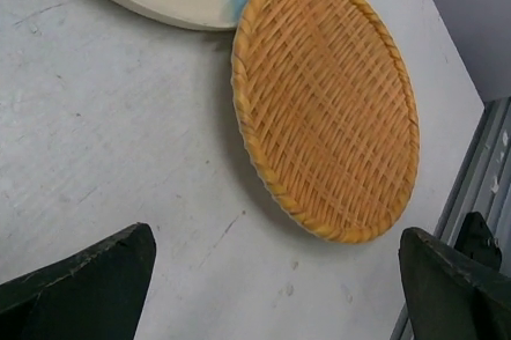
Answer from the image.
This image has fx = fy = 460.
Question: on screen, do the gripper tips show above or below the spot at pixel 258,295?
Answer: above

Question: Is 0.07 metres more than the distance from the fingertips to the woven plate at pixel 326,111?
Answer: no

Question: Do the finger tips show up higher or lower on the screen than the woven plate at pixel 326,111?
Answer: lower

